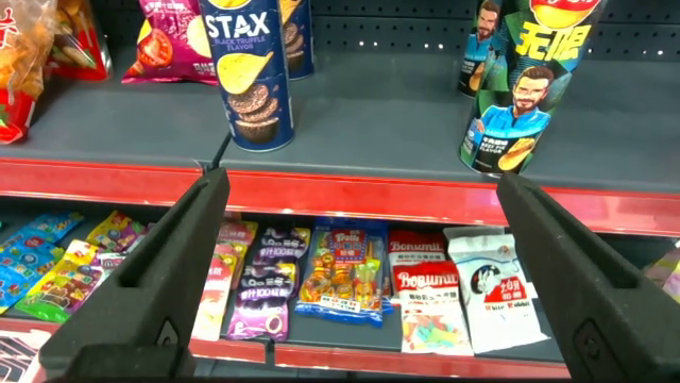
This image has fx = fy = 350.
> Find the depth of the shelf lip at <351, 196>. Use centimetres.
32.9
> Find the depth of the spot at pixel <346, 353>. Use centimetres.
61.5
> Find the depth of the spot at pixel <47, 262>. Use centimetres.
76.1
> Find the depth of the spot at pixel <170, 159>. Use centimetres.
34.6
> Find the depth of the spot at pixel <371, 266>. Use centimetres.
69.2
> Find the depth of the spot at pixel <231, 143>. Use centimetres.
36.4
